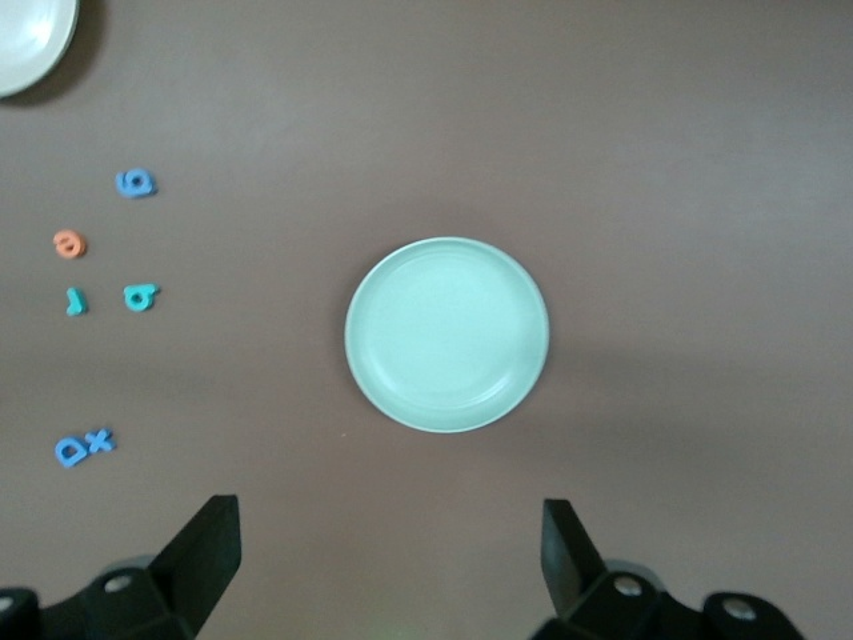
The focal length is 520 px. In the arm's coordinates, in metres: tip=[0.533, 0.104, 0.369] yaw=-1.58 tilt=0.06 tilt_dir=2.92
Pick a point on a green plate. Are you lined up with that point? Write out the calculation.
Green plate: at (448, 316)
Where the gripper would land: (420, 316)
Gap right in the image ≈ 0.028 m
Gap up in the image ≈ -0.001 m
Image right, in the arm's axes = (cos(yaw), sin(yaw)) = (cos(-1.58), sin(-1.58)) = (-0.009, -1.000)
Image up, in the arm's axes = (-sin(yaw), cos(yaw)) = (1.000, -0.009)
Move = gap right × image right + gap up × image up = 0.028 × (-0.009, -1.000) + (-0.001) × (1.000, -0.009) = (-0.001, -0.028) m
Target = tip + move = (0.533, 0.104) + (-0.001, -0.028) = (0.532, 0.076) m
Length of the move = √((-0.001)² + (-0.028)²) = 0.028 m
Lined up (within 0.02 m)? 0.028 ≥ 0.02, so no
